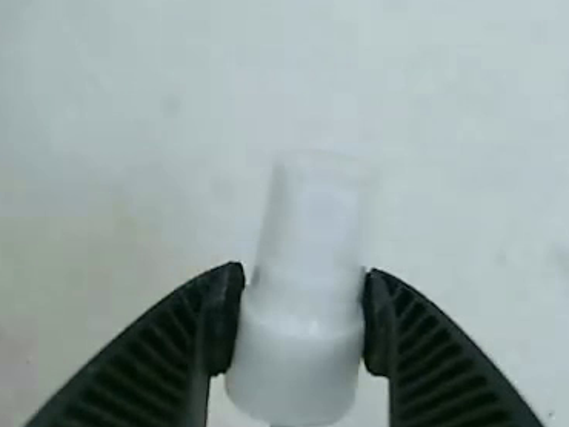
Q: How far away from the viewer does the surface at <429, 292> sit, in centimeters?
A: 23
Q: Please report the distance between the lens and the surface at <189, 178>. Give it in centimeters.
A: 25
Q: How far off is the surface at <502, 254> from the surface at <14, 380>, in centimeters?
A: 19
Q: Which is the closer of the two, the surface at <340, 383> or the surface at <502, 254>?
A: surface at <340, 383>
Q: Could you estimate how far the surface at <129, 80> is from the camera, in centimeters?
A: 25
